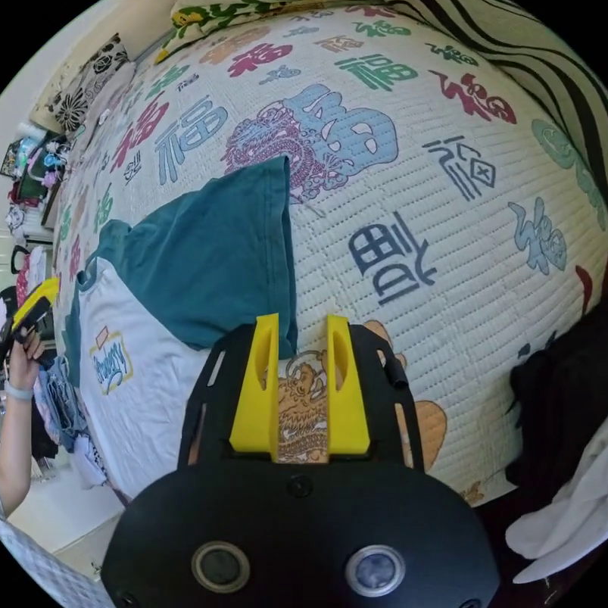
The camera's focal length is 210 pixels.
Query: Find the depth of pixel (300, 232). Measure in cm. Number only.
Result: 19.1
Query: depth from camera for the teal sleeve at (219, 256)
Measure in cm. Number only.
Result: 21.5
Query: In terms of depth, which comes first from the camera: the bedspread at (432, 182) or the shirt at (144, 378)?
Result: bedspread
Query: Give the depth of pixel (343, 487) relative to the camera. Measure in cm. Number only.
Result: 4.0
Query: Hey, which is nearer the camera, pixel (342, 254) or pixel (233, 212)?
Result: pixel (342, 254)
